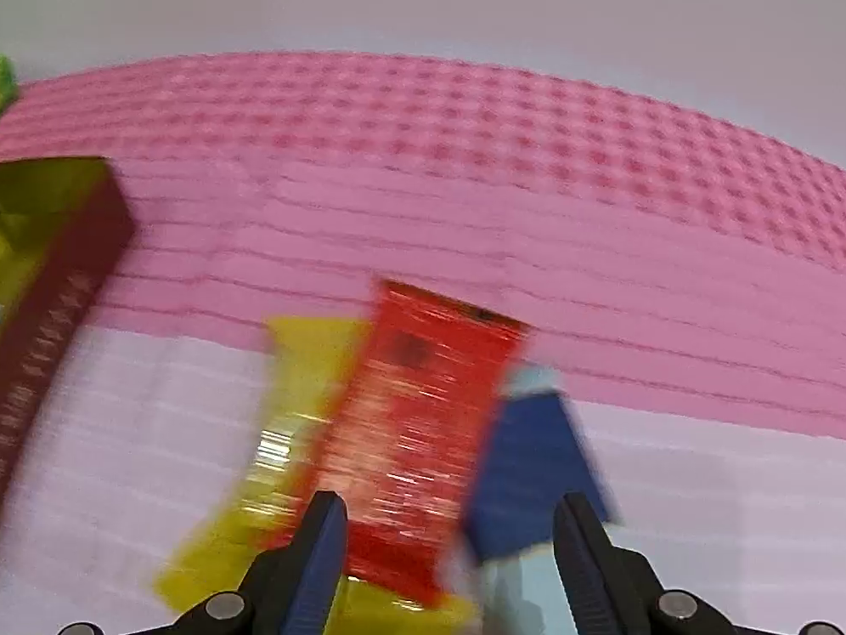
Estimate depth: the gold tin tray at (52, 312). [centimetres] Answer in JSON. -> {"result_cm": 19.1}
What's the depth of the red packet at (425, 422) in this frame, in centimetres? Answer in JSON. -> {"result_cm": 17.3}
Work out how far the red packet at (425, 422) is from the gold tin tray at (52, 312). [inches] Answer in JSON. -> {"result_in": 7.1}
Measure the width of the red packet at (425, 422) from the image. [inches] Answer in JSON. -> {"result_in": 2.0}
